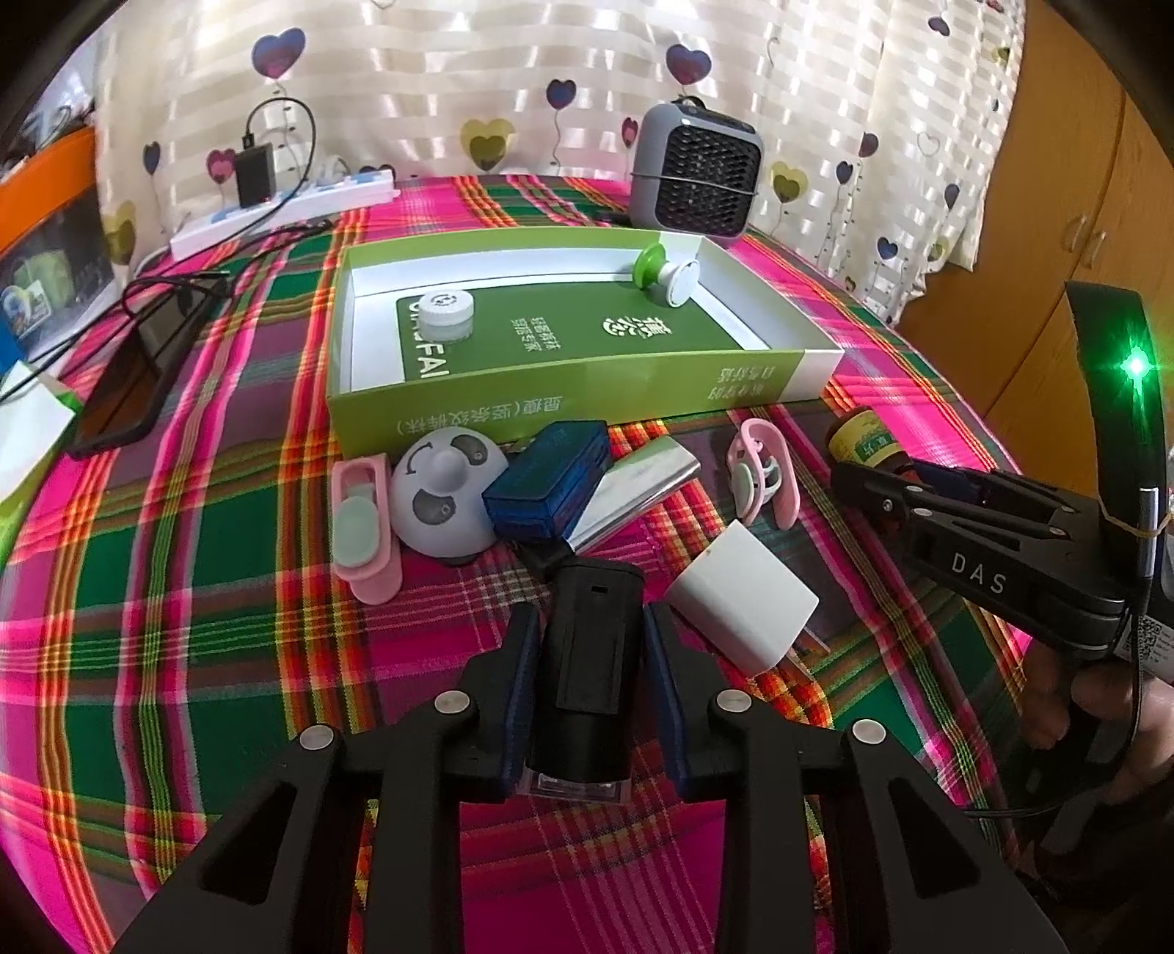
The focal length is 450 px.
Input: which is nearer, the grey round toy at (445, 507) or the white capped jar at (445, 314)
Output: grey round toy
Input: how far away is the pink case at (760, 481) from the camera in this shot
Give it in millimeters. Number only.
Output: 157
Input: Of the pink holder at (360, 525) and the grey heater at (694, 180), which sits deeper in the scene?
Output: grey heater
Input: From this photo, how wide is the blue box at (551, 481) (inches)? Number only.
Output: 1.1
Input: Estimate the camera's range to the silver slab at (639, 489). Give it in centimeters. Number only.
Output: 15.6
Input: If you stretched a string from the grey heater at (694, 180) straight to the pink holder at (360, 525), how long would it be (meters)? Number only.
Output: 0.360
